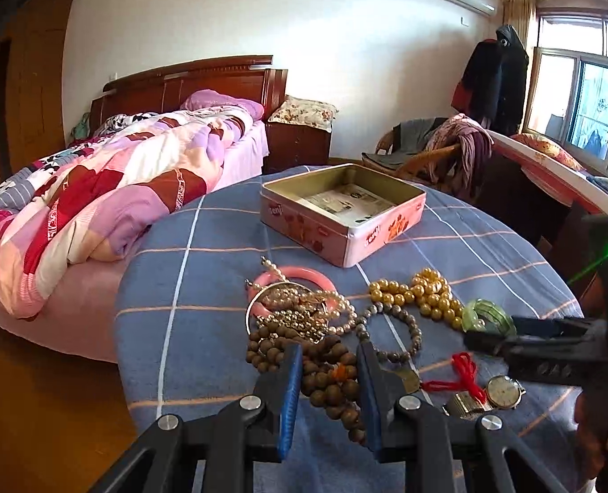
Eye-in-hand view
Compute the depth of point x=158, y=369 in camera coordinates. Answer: 160 mm
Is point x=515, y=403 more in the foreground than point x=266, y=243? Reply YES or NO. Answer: YES
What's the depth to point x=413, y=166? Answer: 1208 mm
